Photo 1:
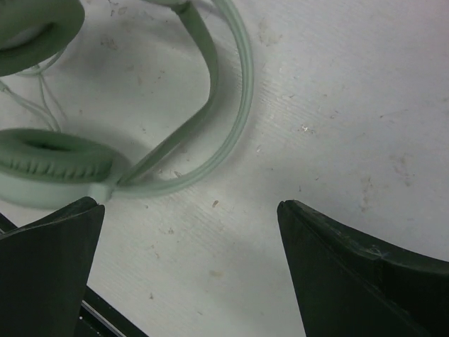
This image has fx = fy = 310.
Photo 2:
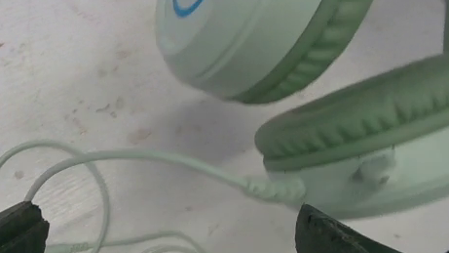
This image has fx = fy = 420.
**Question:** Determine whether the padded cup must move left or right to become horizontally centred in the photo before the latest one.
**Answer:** right

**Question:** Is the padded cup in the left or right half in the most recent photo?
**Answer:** right

